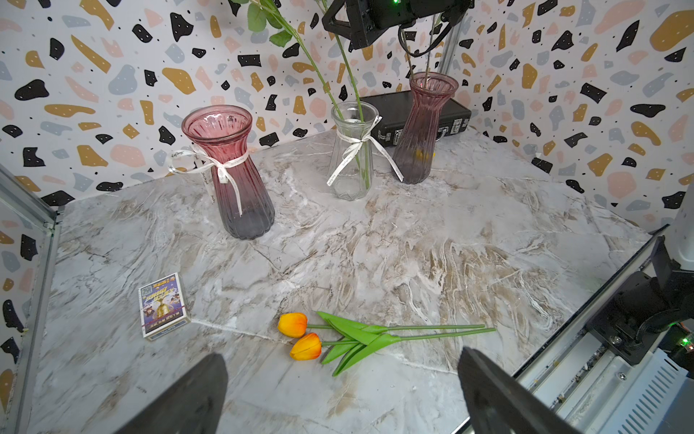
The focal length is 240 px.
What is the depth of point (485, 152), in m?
0.72
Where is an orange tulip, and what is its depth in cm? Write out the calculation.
Location: (307, 348)
Endpoints: (291, 356), (320, 342)
Size in the image = √((320 − 291)² + (356 − 342)²) = 32 px
Physical size ≈ 4.5 cm
Distance from the camera = focal length × physical size / size in the image = 240 × 4.5 / 32 = 33.8 cm
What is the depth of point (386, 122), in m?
0.67
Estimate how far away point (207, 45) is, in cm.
50.7
